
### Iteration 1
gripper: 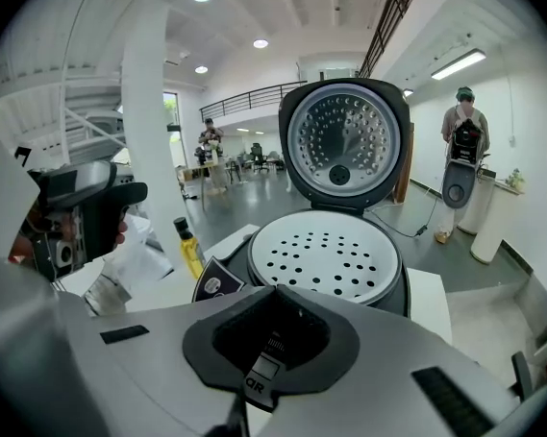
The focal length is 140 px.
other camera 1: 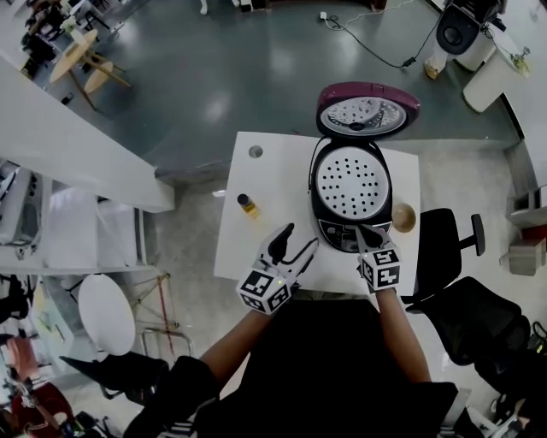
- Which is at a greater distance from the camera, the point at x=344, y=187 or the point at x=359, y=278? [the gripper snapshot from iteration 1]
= point at x=344, y=187
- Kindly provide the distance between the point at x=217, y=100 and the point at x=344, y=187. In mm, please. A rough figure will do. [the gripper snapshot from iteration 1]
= 8169

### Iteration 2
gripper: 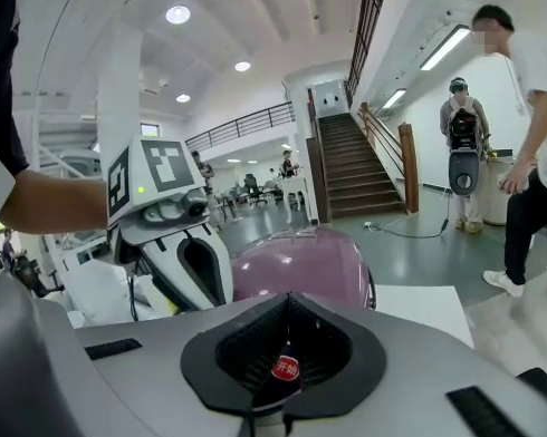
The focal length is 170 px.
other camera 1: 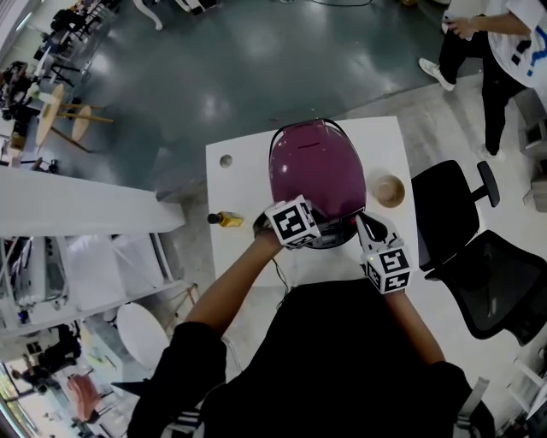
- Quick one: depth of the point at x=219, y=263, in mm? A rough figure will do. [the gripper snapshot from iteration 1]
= 159
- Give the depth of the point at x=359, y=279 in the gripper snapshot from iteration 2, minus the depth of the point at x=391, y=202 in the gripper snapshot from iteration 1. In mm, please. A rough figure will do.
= -1781
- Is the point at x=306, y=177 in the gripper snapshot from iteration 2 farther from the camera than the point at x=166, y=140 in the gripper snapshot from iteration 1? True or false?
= true
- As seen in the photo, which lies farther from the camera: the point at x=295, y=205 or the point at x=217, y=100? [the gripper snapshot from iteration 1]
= point at x=217, y=100
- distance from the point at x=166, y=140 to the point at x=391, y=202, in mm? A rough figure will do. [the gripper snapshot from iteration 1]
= 2947
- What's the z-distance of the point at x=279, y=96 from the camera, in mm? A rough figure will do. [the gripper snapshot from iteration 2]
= 5782
